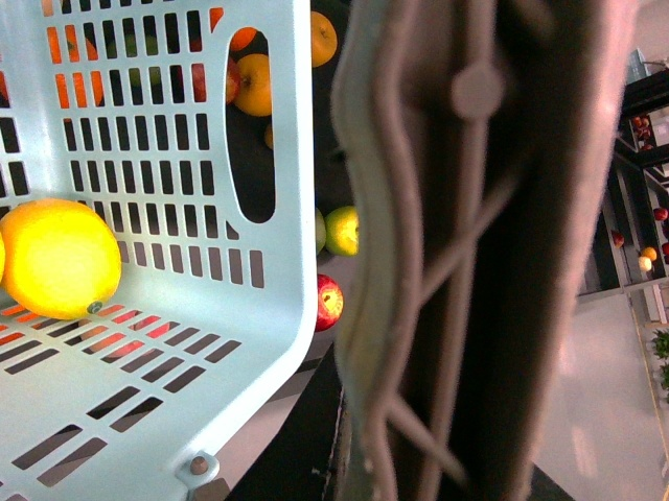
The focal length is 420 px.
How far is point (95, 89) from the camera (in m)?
0.264
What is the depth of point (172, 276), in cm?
28.0
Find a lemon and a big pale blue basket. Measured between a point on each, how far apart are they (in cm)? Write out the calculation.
Lemon: pixel (59, 259), depth ≈ 24.4 cm
Big pale blue basket: pixel (209, 344), depth ≈ 24.2 cm
Gap in the image plane ≈ 10.3 cm
Depth gap = 24.4 − 24.2 = 0.2 cm
Distance = √(gap in the image plane² + depth gap²) = √(10.3² + 0.2²) = 10.3 cm
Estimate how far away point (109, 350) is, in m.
0.236
